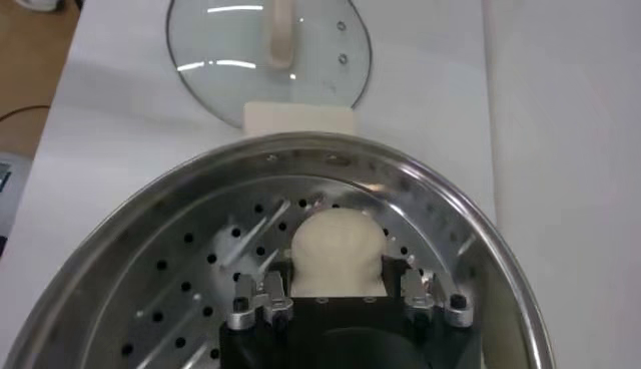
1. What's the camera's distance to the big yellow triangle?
I don't see a big yellow triangle.
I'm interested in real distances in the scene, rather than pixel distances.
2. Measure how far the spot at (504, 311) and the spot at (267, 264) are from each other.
I get 17.7 cm.
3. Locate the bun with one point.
(338, 251)
